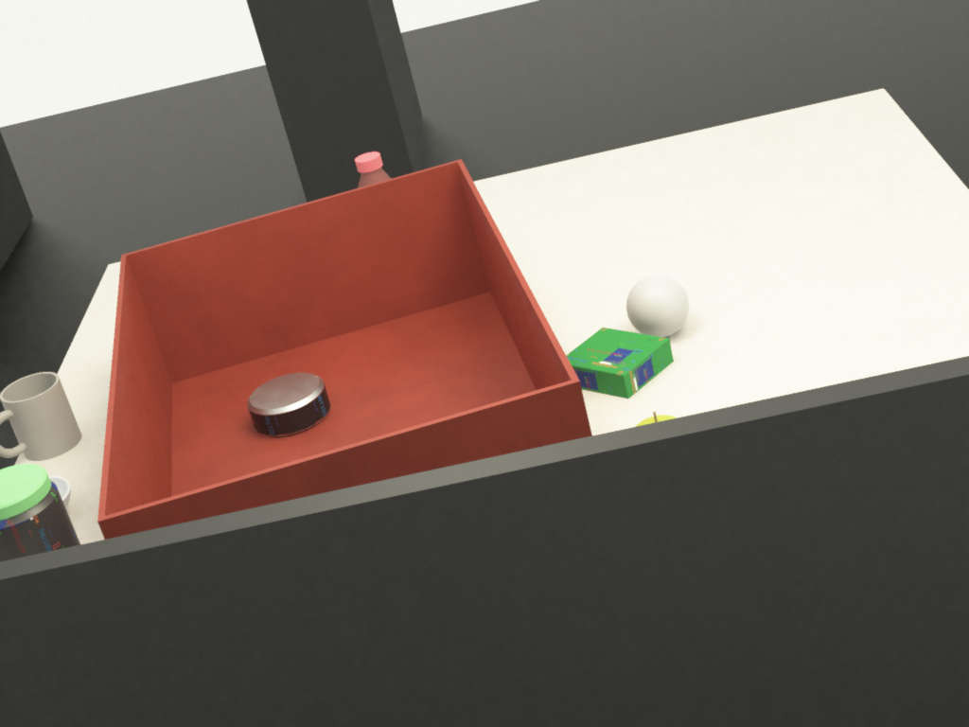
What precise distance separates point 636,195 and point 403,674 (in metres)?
1.209

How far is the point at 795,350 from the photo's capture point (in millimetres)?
1605

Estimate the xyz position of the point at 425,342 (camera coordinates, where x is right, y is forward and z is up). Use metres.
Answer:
(-0.067, 1.813, 0.024)

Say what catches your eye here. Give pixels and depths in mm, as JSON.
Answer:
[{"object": "ball", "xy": [658, 306], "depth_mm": 1656}, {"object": "box", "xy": [619, 361], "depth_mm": 1611}]

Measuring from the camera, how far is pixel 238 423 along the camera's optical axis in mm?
1740

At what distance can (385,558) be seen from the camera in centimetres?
91.2

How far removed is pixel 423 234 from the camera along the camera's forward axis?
184.9 centimetres

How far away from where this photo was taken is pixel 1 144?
4776 mm

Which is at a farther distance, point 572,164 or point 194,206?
point 194,206

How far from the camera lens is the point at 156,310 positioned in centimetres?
183.1

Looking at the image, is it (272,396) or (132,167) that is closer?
(272,396)

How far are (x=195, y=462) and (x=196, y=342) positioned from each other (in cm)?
21.8

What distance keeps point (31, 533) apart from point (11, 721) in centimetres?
50.0

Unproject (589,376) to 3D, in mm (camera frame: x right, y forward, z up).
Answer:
(106, 1617, -13)

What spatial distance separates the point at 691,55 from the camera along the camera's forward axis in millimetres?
4849

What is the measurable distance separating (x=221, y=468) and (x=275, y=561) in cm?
76.2

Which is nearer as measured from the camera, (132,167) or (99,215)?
(99,215)

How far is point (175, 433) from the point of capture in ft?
5.757
